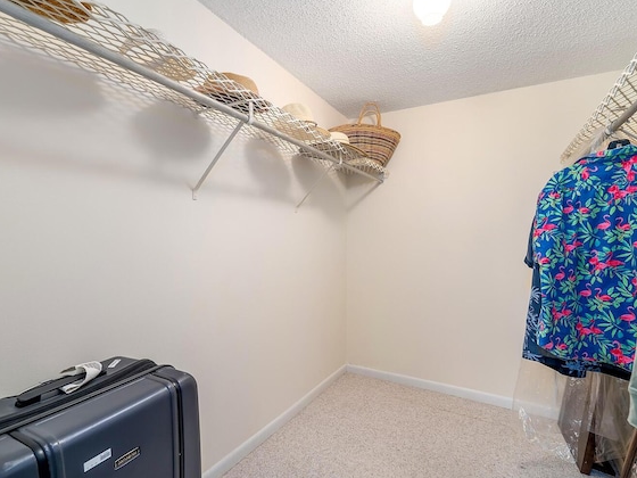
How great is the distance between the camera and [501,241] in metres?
2.12

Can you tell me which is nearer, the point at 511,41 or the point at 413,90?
the point at 511,41

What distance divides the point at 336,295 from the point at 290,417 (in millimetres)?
904

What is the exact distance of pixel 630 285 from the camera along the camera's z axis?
109cm

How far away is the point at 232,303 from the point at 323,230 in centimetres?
96

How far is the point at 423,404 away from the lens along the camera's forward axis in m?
2.18

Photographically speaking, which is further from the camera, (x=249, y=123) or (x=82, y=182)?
(x=249, y=123)

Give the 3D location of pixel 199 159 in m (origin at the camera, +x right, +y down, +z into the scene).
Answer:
(-0.52, -0.34, 1.42)

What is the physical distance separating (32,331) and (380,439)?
1.69 m

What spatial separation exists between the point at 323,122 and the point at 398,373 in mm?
1966

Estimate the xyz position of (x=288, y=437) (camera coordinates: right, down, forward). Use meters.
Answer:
(-0.17, 1.12, 1.83)

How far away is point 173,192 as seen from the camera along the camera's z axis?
1316 millimetres

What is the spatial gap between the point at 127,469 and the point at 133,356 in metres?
0.49

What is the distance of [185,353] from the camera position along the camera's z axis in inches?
53.8

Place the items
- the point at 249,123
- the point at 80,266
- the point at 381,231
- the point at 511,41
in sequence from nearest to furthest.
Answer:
the point at 80,266 → the point at 249,123 → the point at 511,41 → the point at 381,231

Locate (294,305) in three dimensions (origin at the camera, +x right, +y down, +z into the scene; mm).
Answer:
(-153, 418, 2036)

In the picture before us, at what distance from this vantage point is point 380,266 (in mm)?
2545

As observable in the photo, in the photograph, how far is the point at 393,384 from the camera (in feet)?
8.13

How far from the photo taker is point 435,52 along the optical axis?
66.6 inches

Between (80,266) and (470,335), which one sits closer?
(80,266)

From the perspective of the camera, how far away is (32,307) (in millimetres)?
923

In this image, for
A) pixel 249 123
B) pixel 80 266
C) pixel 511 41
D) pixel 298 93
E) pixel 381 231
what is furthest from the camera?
pixel 381 231

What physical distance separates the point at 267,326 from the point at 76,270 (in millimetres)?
1006
